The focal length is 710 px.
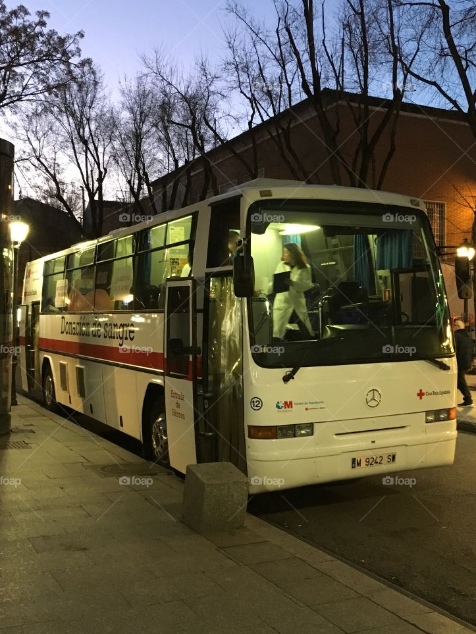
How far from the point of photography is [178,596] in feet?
15.9

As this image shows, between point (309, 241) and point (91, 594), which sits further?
point (309, 241)

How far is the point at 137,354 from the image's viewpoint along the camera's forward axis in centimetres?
956

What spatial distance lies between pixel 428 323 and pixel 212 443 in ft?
8.68

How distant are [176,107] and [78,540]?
77.5ft

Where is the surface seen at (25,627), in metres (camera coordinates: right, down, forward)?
(-1.30, 1.90, 4.38)

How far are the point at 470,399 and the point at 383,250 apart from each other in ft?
27.5

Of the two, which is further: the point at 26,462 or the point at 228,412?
the point at 26,462

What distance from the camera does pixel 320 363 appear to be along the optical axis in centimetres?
683

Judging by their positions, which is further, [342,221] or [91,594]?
[342,221]

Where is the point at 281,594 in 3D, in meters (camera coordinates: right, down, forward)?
(0.30, 1.93, 4.91)

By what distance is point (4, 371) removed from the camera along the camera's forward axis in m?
10.8

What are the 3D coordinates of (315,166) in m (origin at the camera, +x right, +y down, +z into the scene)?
(3.11, -6.05, 28.12)

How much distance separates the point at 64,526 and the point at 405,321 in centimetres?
392

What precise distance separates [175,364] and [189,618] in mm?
4001

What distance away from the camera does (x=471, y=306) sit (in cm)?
3442

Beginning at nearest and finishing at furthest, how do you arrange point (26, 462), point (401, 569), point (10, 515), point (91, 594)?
point (91, 594), point (401, 569), point (10, 515), point (26, 462)

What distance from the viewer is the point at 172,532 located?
634cm

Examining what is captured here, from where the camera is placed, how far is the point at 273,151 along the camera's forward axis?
3066cm

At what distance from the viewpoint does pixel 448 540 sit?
6.49m

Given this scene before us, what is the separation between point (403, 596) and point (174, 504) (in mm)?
2938

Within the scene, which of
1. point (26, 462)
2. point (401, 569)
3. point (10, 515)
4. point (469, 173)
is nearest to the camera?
point (401, 569)

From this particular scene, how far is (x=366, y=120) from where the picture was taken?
1942 cm
